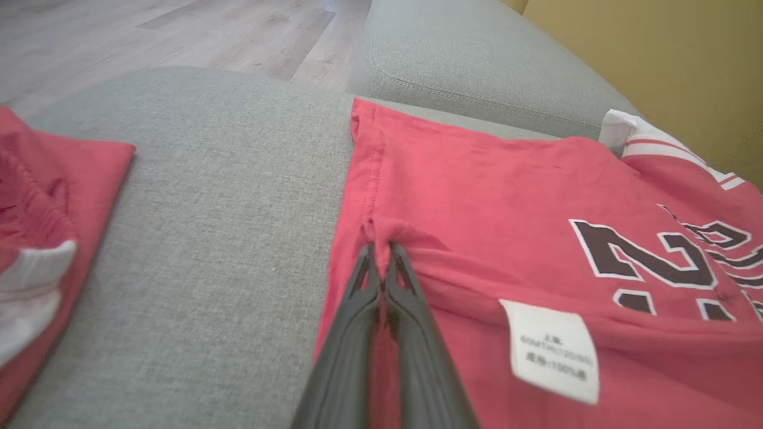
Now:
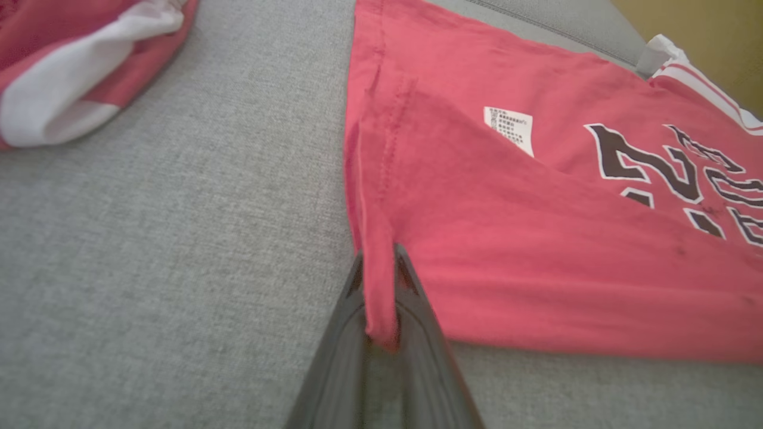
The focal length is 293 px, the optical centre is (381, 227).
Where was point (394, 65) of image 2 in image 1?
hidden
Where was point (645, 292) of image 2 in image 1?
out of view
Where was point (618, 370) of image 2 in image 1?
out of view
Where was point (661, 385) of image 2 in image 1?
out of view
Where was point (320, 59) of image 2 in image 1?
[256, 307]
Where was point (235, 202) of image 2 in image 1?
out of view
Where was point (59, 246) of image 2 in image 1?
out of view
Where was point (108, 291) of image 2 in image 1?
out of view
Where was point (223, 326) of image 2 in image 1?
out of view
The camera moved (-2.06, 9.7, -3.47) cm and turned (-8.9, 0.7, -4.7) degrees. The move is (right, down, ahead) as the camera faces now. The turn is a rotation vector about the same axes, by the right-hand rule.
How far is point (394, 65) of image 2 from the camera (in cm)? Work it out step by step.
Same point in image 1: hidden, so can't triangulate
Estimated depth ≈ 15.4 cm
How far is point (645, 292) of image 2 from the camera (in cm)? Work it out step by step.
Same point in image 1: out of view, so can't triangulate
Estimated depth ≈ 11.2 cm
